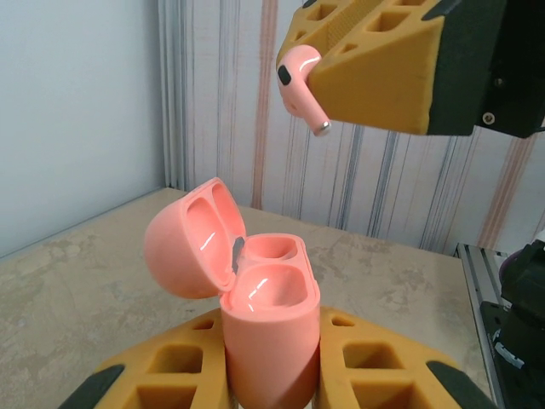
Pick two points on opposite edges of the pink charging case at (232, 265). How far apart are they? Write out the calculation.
Real size ~ 5.1 cm
Opposite edges: (185, 196), (315, 387)
Apparent size = sqrt((315 - 185)**2 + (387 - 196)**2) = 231 px
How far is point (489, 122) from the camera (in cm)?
13.5
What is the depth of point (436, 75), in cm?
9.9
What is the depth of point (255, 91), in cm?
78.2
